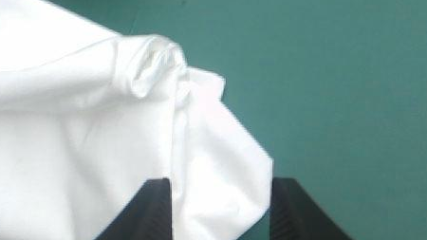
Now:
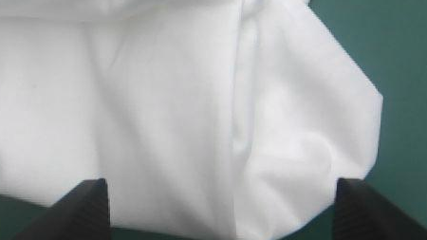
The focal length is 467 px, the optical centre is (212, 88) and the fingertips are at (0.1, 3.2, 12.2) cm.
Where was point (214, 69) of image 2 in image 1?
[157, 143]
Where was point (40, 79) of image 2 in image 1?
[26, 154]
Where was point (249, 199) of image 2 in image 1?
[184, 232]
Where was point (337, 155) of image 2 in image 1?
[244, 200]
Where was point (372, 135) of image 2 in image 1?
[267, 185]
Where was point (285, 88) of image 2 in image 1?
[206, 156]
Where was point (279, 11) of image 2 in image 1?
[200, 105]
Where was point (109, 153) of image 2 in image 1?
[81, 206]
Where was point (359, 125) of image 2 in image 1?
[258, 179]
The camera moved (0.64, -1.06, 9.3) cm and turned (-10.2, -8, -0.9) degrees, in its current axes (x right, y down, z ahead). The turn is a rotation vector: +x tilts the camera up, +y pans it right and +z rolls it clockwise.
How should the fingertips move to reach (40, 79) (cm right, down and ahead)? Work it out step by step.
Same point in image 1: (26, 154)
Lens distortion: small
Without the rotation = (26, 154) rotated by (10.2, 8, 0.9) degrees = (99, 67)
Parallax in x = 99 − 40 = 59 px
Pixels from centre = 99 − 212 = -113 px
Depth = (focal length × move right − pixels from centre × move ahead) ÷ parallax = (467 × 0.64 − (-113) × 9.3) ÷ 59 = (298.88 − (-1050.9)) ÷ 59 = 1349.78 ÷ 59 = 22.9 cm
Right of the camera = (x − centre x) × depth ÷ focal length = (40 − 212) × 22.9 ÷ 467 = -8.4 cm
Down from the camera = (y − centre y) × depth ÷ focal length = (79 − 88) × 22.9 ÷ 467 = -0.4 cm
Offset = (right, down, depth) − fingertips = (-8.4, -0.4, 22.9) − (0.1, 3.2, 12.2) = (-8.5, -3.6, 10.7) cm
Is that point where the fingertips would close? no
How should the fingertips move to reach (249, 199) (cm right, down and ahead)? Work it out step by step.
Same point in image 1: (184, 232)
Lens distortion: small
Without the rotation = (184, 232) rotated by (10.2, 8, 0.9) degrees = (248, 145)
Parallax in y = 145 − 199 = -54 px
Pixels from centre = 145 − 88 = 57 px
Depth = (focal length × move down − pixels from centre × move ahead) ÷ parallax = (467 × (-1.06) − 57 × 9.3) ÷ (-54) = (-495.02 − 530.1) ÷ (-54) = -1025.12 ÷ (-54) = 19.0 cm
Right of the camera = (x − centre x) × depth ÷ focal length = (249 − 212) × 19.0 ÷ 467 = 1.5 cm
Down from the camera = (y − centre y) × depth ÷ focal length = (199 − 88) × 19.0 ÷ 467 = 4.5 cm
Offset = (right, down, depth) − fingertips = (1.5, 4.5, 19.0) − (0.1, 3.2, 12.2) = (1.4, 1.3, 6.8) cm
Is that point where the fingertips would close? no
